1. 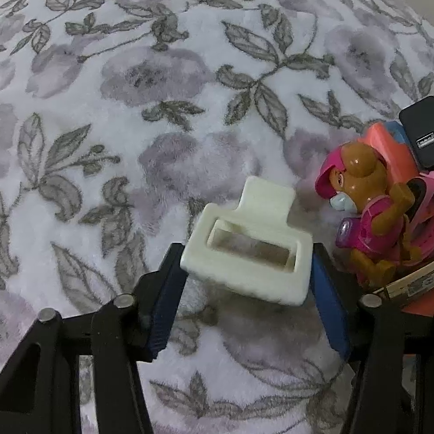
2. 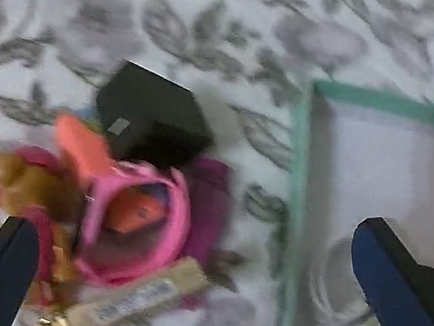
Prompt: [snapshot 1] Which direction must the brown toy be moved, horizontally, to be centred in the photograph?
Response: left

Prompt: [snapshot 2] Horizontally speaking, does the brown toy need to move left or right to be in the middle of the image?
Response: right

